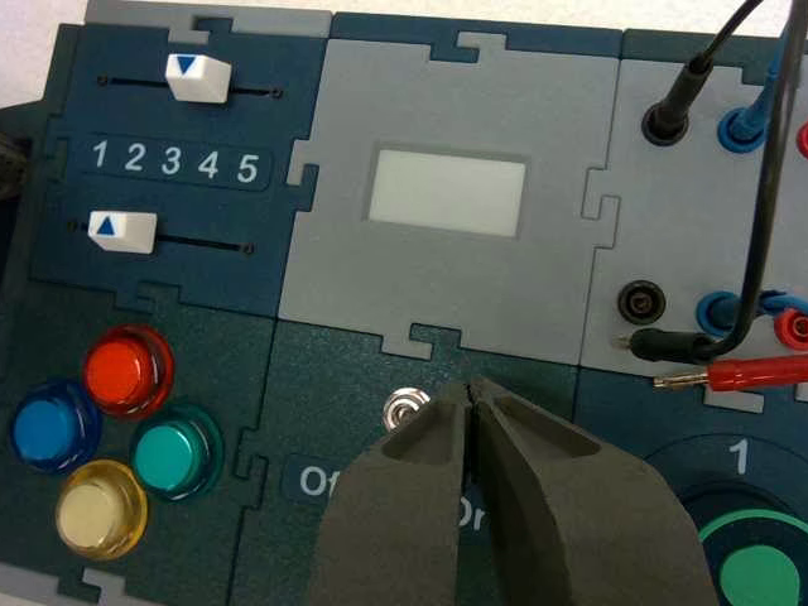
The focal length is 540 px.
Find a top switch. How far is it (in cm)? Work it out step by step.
Location: (197, 75)
Edges: (196, 102), (199, 54)
Apparent size = sqrt((199 - 196)**2 + (102 - 54)**2) = 48 px
Real size ~ 1.6 cm
Distance = focal length * real size / apparent size = 540 * 1.6 / 48 = 18.0 cm
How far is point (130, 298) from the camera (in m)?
0.188
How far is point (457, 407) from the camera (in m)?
0.113
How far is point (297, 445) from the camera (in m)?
0.174
